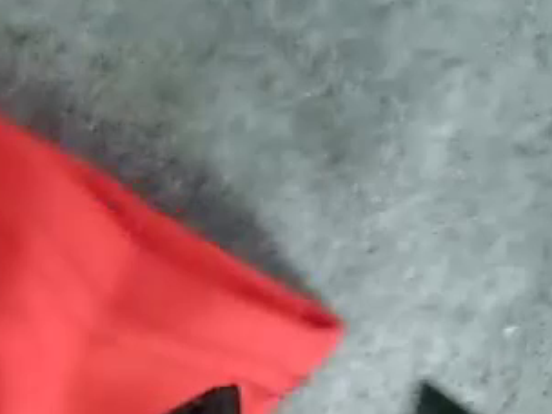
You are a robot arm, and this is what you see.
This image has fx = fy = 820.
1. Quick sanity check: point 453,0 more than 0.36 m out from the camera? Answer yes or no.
no
